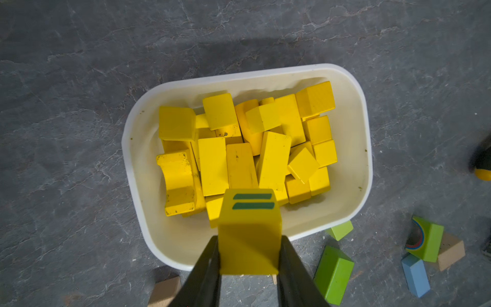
If you trim the photo inward from its right edge, which gets cut off first, the green block at pixel (335,269) or the yellow block at pixel (249,221)?
the green block

Which way, right or left, would the yellow block at pixel (249,221) travel in the picture if someone kicked it straight away from the green block at pixel (335,269)?
left

